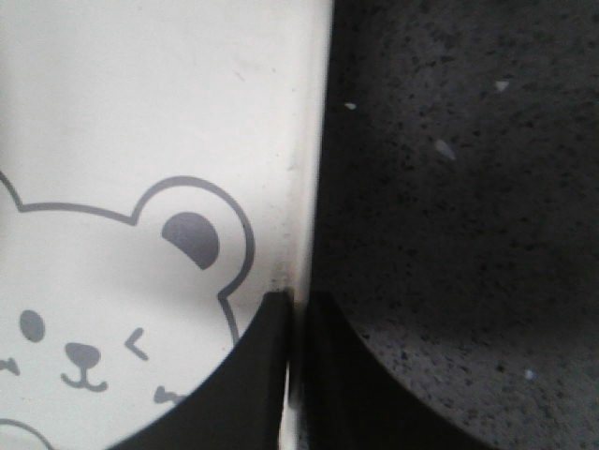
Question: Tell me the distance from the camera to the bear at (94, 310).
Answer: 0.147 meters

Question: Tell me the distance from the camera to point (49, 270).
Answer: 0.148 meters

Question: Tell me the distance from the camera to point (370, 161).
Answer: 0.138 meters

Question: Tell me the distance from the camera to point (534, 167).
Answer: 0.131 meters

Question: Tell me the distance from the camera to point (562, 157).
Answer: 0.129 meters

